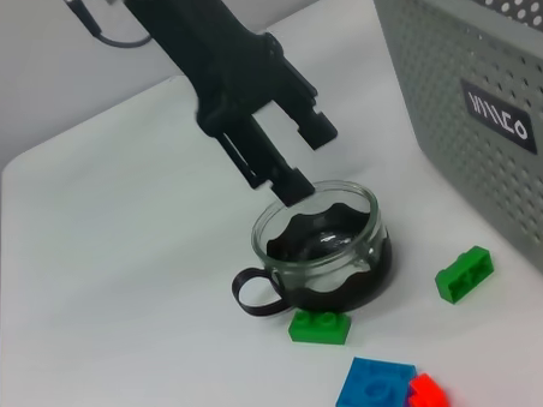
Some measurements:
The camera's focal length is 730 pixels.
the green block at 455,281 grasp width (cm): 1.8
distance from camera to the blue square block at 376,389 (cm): 36.0
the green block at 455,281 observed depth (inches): 15.4
